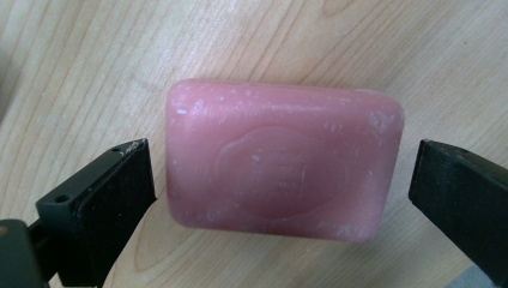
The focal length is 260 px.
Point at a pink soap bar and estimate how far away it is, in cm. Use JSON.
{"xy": [280, 151], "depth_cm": 6.5}
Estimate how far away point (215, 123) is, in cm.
6.5
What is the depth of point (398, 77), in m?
0.10
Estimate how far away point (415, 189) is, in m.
0.09
